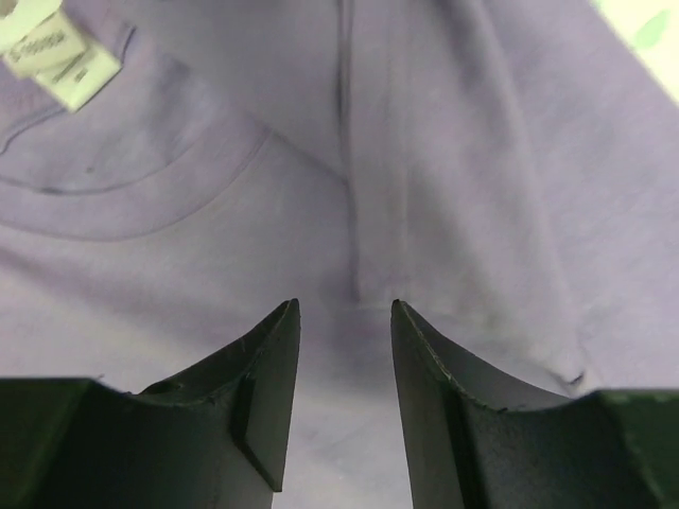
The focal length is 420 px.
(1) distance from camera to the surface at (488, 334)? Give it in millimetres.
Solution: Close to 176 mm.
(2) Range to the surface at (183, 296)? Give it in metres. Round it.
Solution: About 0.18 m.
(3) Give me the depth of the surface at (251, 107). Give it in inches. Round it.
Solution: It's roughly 6 in from the lens.
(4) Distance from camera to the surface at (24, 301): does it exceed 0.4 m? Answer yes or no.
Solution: no
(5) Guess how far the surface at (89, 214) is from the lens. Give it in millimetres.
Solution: It's about 170 mm away.
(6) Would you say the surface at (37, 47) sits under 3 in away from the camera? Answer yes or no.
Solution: no
